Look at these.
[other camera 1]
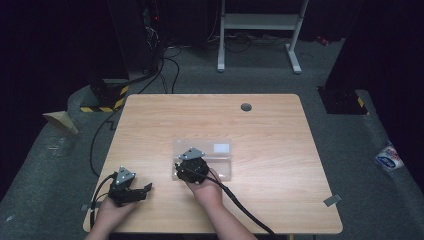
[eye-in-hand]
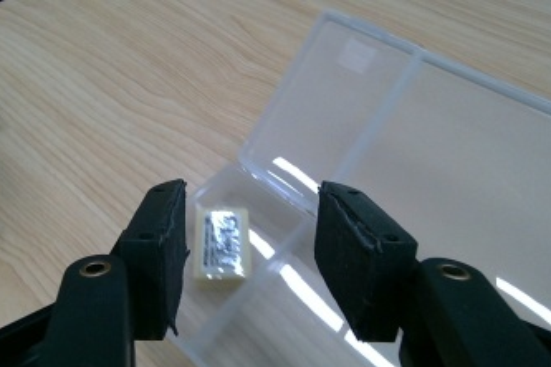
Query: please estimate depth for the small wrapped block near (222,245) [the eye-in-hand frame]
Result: 6.1 inches.
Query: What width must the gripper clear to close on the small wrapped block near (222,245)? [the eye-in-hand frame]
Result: 0.9 inches.
